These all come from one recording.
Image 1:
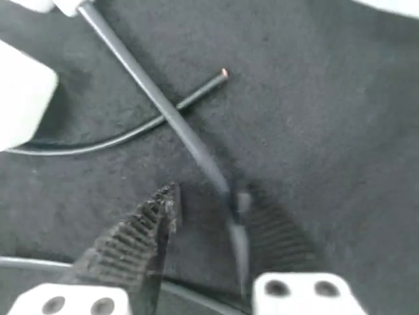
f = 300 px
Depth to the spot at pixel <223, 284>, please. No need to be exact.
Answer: approx. 0.13 metres
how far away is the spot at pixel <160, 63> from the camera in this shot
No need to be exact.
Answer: approx. 0.11 metres
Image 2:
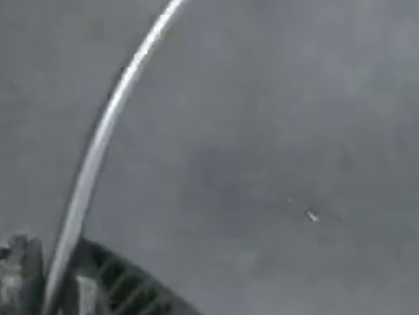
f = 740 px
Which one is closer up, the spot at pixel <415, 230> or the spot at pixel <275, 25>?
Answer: the spot at pixel <275, 25>
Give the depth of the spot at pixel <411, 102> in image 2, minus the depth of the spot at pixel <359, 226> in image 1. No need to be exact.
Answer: 0.03 metres
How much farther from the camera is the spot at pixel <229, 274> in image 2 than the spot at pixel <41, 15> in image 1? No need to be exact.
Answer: 0.08 metres
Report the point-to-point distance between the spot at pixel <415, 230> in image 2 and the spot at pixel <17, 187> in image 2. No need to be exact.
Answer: approx. 0.09 metres
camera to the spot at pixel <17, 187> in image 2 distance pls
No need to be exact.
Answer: approx. 0.16 metres
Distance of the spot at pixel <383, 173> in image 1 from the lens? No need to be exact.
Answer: approx. 0.12 metres
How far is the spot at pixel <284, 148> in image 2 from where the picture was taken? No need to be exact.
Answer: approx. 0.17 metres
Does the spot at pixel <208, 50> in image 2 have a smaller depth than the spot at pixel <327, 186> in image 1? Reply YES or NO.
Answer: NO
